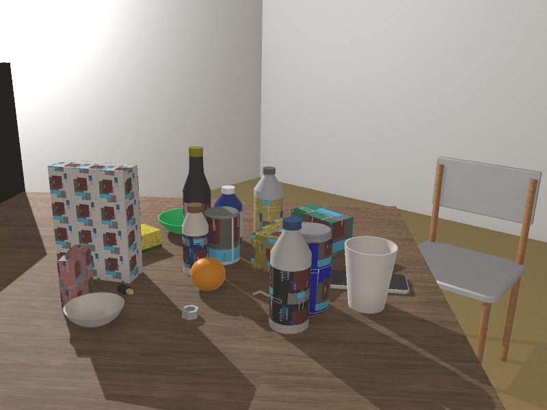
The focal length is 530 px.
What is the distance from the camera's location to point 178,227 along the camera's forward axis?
122.1cm

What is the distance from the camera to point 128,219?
97.5cm

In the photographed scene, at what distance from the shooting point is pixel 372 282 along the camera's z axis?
0.886 m

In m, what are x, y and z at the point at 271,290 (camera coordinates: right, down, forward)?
(-0.004, 0.136, 0.841)

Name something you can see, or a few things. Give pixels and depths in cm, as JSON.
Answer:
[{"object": "box", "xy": [75, 273], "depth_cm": 88.5}, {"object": "bottle", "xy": [290, 279], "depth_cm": 81.4}, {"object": "nut", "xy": [190, 312], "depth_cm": 87.3}, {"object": "can", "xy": [223, 234], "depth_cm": 106.7}]

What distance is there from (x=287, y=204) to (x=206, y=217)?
1.598ft

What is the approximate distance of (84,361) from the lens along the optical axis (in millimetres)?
756

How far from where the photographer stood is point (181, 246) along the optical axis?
1.193 meters

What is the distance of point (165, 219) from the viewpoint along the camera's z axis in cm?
130.6

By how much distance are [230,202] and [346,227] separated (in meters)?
0.263

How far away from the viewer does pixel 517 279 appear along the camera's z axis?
206.6 cm

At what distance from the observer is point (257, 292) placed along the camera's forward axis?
97.2 centimetres

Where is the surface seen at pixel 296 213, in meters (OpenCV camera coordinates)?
(0.053, 0.020, 1.215)

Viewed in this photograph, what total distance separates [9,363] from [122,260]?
286mm

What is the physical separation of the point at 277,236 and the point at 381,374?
1.260 ft

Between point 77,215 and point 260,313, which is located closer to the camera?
point 260,313

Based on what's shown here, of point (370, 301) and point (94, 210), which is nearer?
point (370, 301)

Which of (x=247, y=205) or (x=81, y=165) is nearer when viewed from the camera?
(x=81, y=165)
